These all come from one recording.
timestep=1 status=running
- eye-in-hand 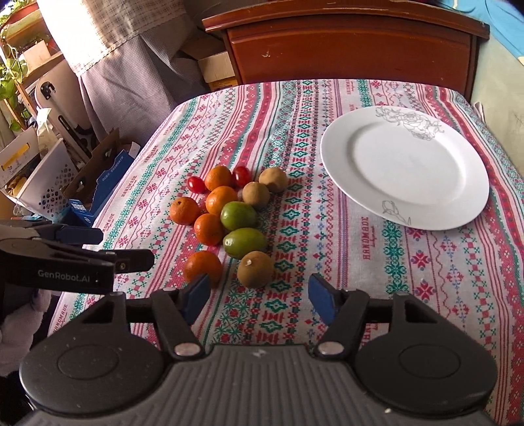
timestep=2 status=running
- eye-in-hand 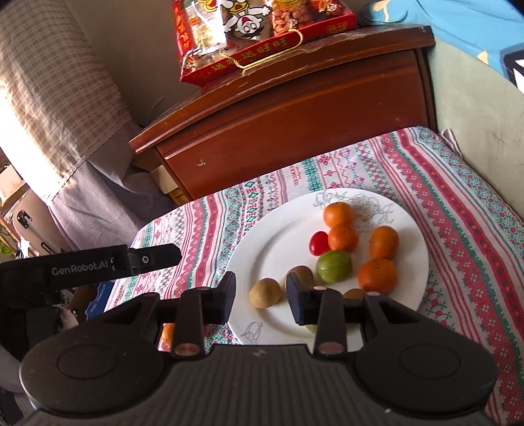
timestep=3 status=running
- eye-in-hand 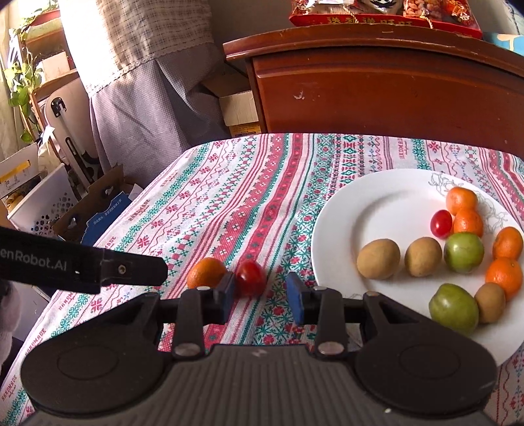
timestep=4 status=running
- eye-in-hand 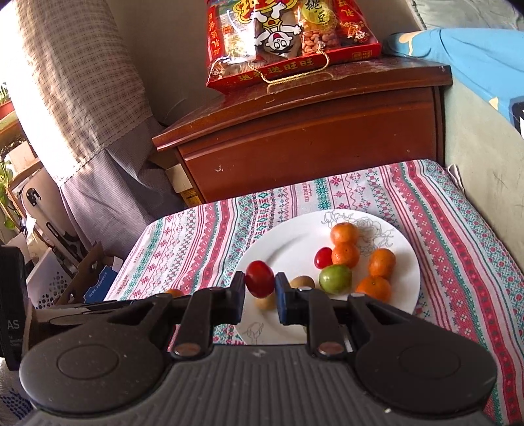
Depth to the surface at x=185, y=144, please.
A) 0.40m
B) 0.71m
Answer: A
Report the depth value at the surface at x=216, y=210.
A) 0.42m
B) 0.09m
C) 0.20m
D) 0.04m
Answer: A
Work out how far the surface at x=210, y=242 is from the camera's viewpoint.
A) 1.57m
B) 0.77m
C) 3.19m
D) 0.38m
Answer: D
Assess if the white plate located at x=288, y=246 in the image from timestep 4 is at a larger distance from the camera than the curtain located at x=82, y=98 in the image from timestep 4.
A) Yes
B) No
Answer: B
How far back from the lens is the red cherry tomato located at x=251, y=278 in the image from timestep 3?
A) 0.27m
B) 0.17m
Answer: B
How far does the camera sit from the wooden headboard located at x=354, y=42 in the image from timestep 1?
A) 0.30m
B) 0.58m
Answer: A
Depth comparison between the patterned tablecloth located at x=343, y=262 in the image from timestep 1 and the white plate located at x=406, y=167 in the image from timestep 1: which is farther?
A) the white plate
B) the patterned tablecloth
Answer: A
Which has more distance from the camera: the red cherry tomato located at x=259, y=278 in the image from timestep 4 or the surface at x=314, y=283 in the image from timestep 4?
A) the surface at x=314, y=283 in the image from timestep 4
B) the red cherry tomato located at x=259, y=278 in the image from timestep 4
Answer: A
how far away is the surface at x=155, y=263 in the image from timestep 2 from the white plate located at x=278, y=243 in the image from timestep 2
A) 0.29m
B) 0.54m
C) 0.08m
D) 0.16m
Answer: D
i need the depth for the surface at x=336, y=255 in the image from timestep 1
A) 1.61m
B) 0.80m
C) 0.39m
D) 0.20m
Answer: D
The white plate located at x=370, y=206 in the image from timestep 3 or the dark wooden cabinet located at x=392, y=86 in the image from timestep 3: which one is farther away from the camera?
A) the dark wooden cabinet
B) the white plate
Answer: A
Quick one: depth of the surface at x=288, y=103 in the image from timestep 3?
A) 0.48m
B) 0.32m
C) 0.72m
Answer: B
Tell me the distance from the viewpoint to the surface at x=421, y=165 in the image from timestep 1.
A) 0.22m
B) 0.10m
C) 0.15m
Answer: A
